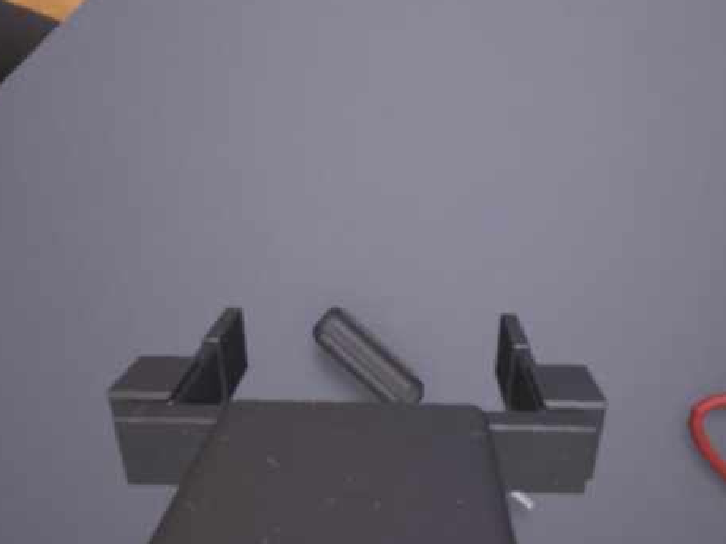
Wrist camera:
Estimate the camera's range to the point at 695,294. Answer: 227 millimeters
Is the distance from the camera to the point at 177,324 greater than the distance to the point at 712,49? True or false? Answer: true
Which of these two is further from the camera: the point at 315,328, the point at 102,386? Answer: the point at 102,386
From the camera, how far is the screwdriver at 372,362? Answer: 238 millimeters
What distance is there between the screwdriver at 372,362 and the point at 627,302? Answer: 130 millimeters
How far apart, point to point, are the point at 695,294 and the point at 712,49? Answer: 114 millimeters
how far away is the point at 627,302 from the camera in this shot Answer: 233 millimeters
